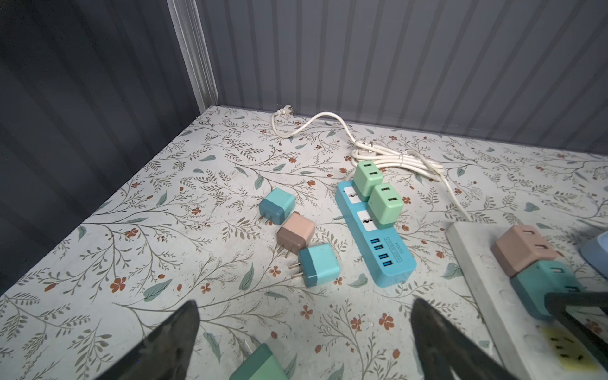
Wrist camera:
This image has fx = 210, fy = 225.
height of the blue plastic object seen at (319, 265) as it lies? I'd say 0.027 meters.
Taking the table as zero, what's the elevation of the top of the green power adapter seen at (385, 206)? Its top is 0.076 meters up.
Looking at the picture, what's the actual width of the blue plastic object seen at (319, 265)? Best guess: 0.046 meters.
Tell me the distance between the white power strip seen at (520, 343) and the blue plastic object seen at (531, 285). It's about 0.057 meters.
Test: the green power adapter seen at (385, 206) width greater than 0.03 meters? yes
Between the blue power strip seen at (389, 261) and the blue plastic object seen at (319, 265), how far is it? Close to 0.088 meters.
